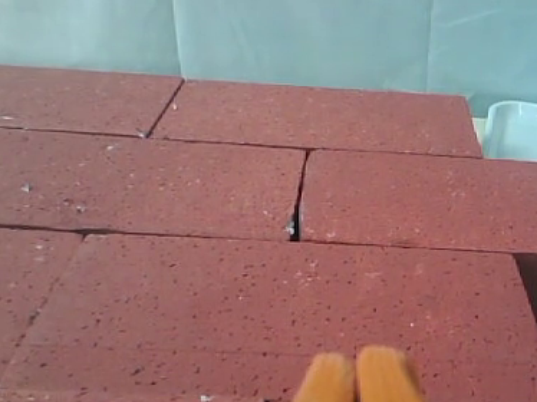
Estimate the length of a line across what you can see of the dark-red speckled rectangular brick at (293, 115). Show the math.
True span ≈ 23.6 cm
Edges: (168, 109), (473, 126)
Apparent span = √((473 - 168)² + (126 - 109)²) = 305 px
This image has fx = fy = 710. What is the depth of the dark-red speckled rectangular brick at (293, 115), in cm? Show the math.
Distance from the camera = focal length × true span / apparent span = 710 × 23.6 / 305 = 54.9 cm
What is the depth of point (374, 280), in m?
0.369
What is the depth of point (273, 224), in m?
0.412
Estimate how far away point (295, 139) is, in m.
0.514
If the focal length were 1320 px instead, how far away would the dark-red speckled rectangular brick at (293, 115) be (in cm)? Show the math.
Distance from the camera = focal length × true span / apparent span = 1320 × 23.6 / 305 = 102.1 cm
